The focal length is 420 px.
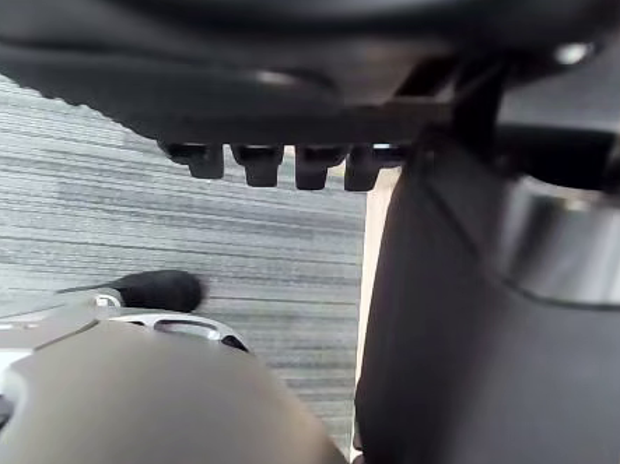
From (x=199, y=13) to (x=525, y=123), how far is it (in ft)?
0.123

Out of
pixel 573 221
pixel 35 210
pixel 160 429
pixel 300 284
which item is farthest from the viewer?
pixel 300 284

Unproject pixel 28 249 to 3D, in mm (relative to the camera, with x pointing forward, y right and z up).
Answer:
(511, -353, -22)

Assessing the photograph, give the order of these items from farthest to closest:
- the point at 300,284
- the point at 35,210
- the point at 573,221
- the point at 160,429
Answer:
the point at 300,284 → the point at 35,210 → the point at 160,429 → the point at 573,221

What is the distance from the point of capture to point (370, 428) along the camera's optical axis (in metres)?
0.066

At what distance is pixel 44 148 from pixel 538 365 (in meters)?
0.605

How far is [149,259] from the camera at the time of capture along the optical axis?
55.8 centimetres

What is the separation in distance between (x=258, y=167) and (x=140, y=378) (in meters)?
0.068

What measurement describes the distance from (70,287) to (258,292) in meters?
0.247

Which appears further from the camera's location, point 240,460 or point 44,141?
point 44,141

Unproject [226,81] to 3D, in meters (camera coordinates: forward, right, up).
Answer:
(0.052, -0.011, 0.019)

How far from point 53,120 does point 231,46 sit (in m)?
0.583

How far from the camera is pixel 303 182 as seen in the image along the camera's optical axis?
0.444 feet

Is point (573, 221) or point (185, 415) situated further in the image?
point (185, 415)

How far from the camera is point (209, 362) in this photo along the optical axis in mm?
87

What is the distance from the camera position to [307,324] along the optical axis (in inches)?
24.91

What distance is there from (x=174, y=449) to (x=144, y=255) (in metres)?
0.537

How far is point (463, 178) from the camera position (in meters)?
0.050

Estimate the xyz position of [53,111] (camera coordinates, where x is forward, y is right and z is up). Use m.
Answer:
(0.521, -0.324, 0.153)

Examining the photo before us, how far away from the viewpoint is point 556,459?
48 mm

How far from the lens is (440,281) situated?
53 millimetres

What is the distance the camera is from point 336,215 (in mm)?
648

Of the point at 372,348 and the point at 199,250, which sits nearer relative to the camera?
the point at 372,348
